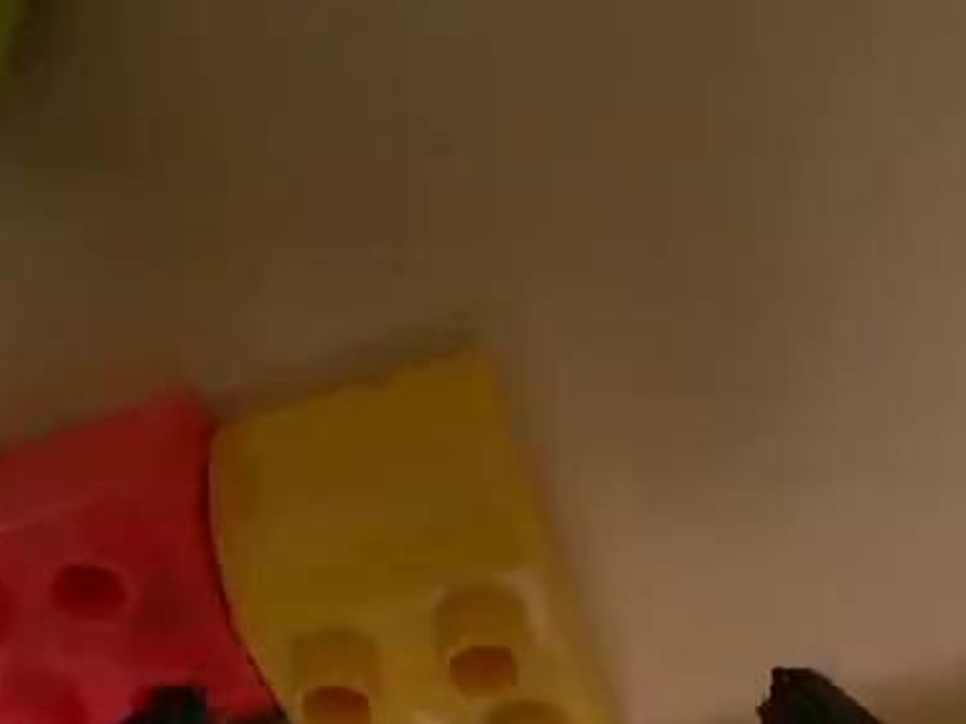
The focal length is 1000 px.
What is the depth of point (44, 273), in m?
0.105
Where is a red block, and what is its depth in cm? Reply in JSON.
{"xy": [49, 577], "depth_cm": 9.8}
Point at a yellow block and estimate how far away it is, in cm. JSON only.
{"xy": [405, 616], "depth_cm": 10.2}
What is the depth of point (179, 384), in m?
0.111
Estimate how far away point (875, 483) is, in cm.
11.9
